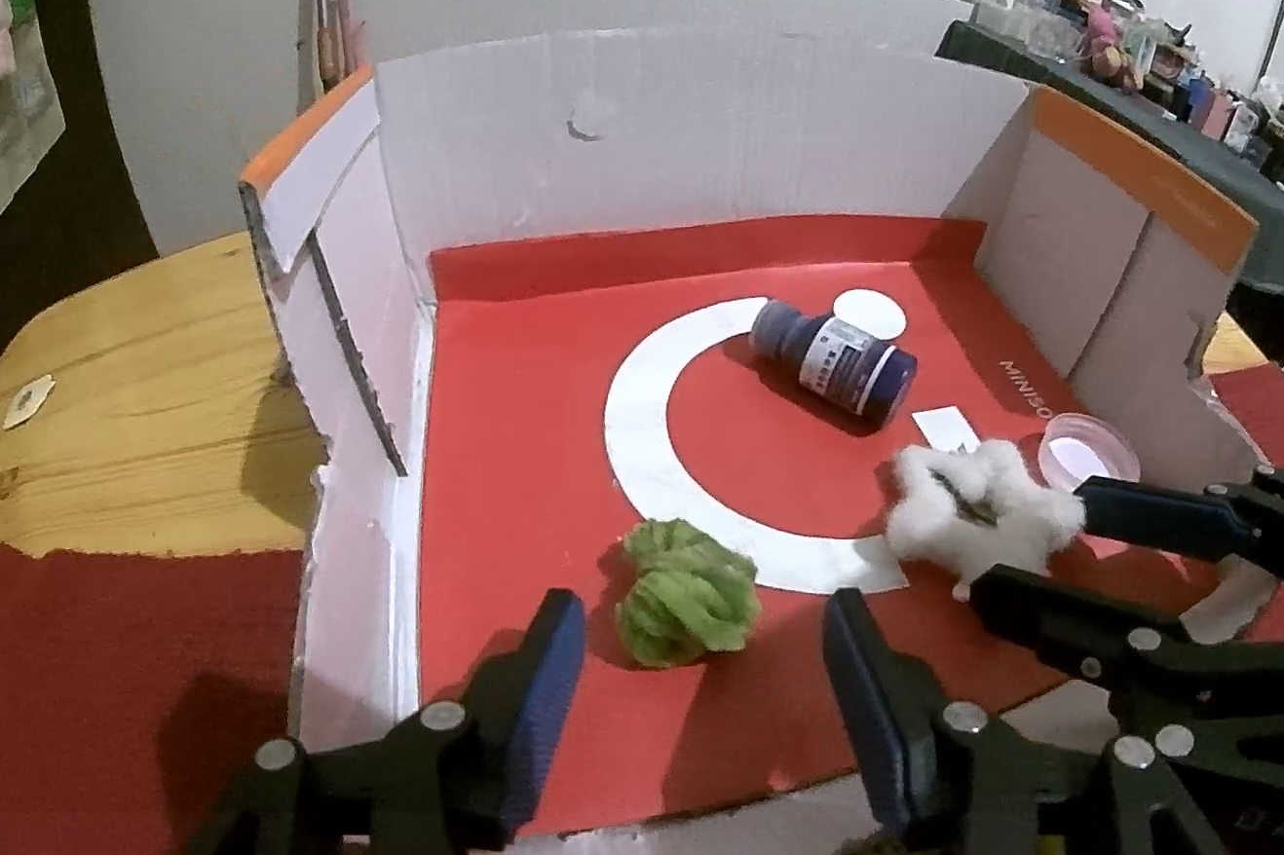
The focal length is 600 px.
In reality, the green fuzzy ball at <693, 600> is 2.9 cm wide.
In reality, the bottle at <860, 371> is 2.7 cm wide.
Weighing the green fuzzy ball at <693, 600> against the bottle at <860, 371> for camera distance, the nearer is the green fuzzy ball.
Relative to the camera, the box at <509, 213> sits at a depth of 20.7 cm.
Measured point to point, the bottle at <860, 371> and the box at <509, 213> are 14.2 cm apart.
